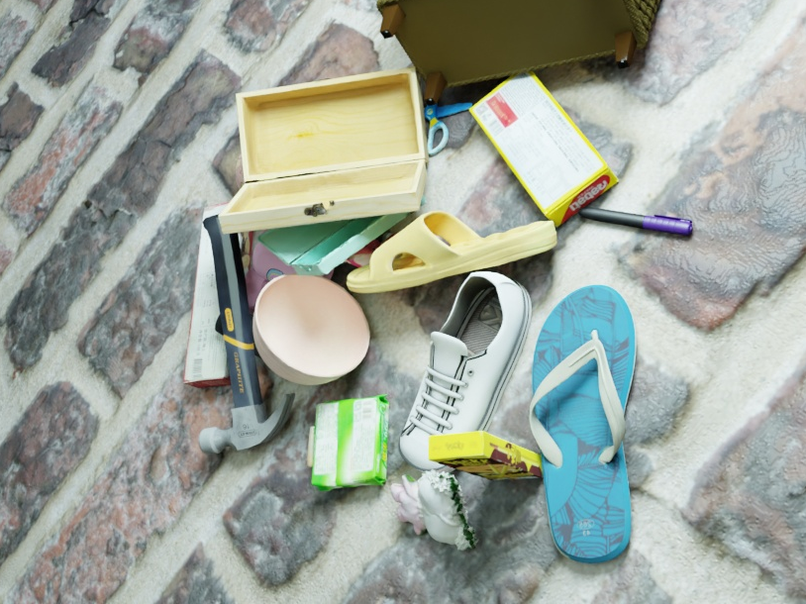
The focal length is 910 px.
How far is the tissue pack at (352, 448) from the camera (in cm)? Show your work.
Edges: (347, 398), (347, 487)
True span across the line of sight ≈ 10.8 cm
Span in the image = 487 - 398 = 89 px
Distance = focal length · true span / span in the image = 910 · 10.8 / 89 = 110.4 cm
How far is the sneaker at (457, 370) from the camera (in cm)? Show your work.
Edges: (504, 274), (422, 469)
True span across the line of sight ≈ 23.8 cm
Span in the image = √((504 - 422)² + (469 - 274)²) = 212 px
Distance = focal length · true span / span in the image = 910 · 23.8 / 212 = 102.2 cm
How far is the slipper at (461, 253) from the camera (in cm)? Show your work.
Edges: (346, 279), (556, 227)
True span across the line of sight ≈ 25.8 cm
Span in the image = √((556 - 346)² + (279 - 227)²) = 216 px
Distance = focal length · true span / span in the image = 910 · 25.8 / 216 = 108.7 cm
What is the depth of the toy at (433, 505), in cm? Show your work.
Edges: (433, 470), (459, 550)
True span across the line of sight ≈ 9.3 cm
Span in the image = √((459 - 433)² + (550 - 470)²) = 84 px
Distance = focal length · true span / span in the image = 910 · 9.3 / 84 = 100.8 cm
